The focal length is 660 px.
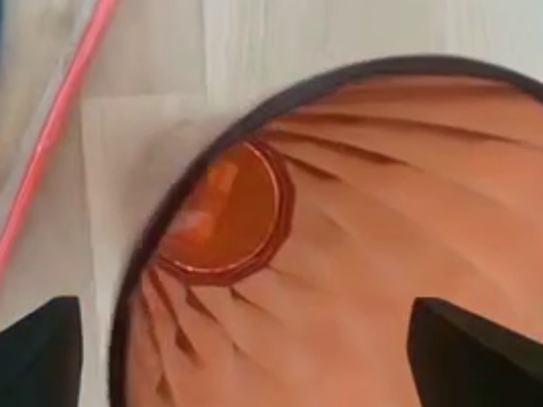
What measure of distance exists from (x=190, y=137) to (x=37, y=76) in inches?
2.41

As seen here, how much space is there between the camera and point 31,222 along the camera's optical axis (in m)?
0.237

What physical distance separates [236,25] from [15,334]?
196 millimetres

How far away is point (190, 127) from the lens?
0.826 ft

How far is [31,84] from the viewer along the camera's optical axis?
0.233 metres

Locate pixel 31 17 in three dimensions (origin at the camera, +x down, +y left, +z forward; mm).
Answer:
(-68, 87, 231)

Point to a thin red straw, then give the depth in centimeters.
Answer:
(57, 100), 23.5 centimeters

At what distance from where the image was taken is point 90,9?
0.780ft

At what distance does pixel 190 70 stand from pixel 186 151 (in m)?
0.031

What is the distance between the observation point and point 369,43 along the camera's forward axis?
271mm

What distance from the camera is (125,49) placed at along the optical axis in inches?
9.56

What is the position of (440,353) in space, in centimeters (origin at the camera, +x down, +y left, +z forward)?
(1.9, -2.1, 8.7)

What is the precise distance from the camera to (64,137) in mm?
237

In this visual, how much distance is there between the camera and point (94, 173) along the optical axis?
9.54 inches

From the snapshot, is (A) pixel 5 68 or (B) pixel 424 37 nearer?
(A) pixel 5 68

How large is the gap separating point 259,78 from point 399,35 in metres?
0.061
